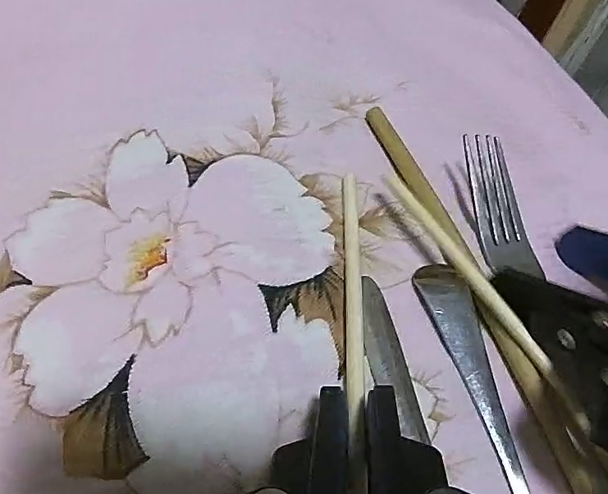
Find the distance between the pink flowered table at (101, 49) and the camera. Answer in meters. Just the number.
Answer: 0.192
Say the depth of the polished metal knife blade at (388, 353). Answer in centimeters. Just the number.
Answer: 14.2
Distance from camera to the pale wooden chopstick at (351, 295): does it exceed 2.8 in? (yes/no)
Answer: Yes
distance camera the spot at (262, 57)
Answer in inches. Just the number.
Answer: 8.3
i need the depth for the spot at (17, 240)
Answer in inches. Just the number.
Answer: 5.2
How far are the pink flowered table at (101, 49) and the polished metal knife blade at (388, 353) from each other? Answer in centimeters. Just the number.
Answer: 16.9
